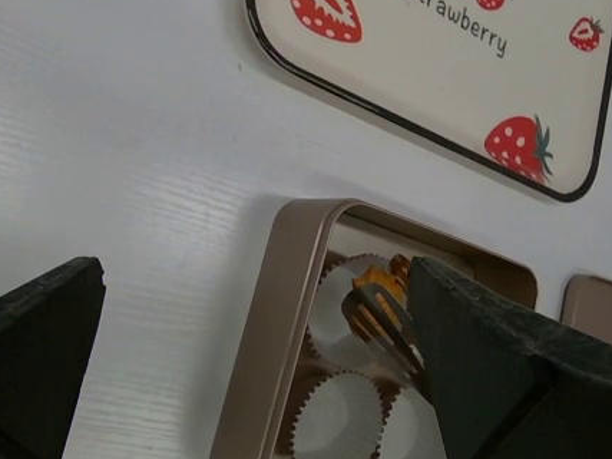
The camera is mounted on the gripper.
Point (367, 162): more than 30 inches from the lens or not?
(A) Yes
(B) No
B
Point (68, 48): more than 8 inches from the lens or not?
(A) No
(B) Yes
B
Point (301, 266): more than 5 inches from the lens or not?
(A) No
(B) Yes
B
Point (301, 372): more than 8 inches from the lens or not?
(A) Yes
(B) No
A
Point (437, 433): more than 8.4 inches from the lens or not?
(A) No
(B) Yes
B
Point (294, 191): more than 8 inches from the lens or not?
(A) Yes
(B) No
A
Let me know the depth of point (123, 413).
(A) 11.9 inches
(B) 22.9 inches
(C) 44.0 inches
(D) 84.6 inches
A
Length of the straight line joining point (68, 48) and point (301, 372)?
(A) 27.1 inches
(B) 8.9 inches
(C) 15.5 inches
B
